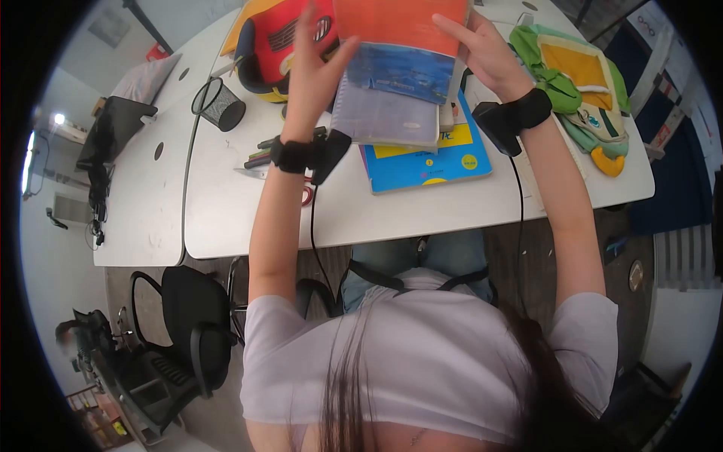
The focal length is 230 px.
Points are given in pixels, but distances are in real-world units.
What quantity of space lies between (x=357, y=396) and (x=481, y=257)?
0.450m

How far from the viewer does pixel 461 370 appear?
147 millimetres

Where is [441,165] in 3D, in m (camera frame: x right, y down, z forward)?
(0.113, -0.085, 0.309)

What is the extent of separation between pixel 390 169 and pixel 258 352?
11.44 inches

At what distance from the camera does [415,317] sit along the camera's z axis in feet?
0.749

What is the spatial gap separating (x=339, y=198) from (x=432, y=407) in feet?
0.966

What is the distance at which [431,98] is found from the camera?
0.264 m

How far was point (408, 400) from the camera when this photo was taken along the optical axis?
0.131 meters

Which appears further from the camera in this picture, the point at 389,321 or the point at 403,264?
the point at 403,264

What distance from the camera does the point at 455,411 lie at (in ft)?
0.371

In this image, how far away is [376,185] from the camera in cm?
32.5

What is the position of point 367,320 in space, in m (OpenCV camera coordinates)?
(0.006, 0.102, 0.238)

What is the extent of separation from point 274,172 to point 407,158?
0.186m

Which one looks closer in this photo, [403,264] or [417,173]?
[417,173]

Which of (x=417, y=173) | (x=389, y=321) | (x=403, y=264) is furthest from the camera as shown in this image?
(x=403, y=264)

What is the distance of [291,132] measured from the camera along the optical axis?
0.213 m

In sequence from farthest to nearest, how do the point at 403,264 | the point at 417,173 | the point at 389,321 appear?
the point at 403,264 → the point at 417,173 → the point at 389,321

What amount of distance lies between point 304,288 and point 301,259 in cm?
58.8

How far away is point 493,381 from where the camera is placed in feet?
0.419

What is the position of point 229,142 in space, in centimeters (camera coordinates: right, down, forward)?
(-28.1, -17.4, 41.0)

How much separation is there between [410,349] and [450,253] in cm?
36.4

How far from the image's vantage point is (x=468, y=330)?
0.190m
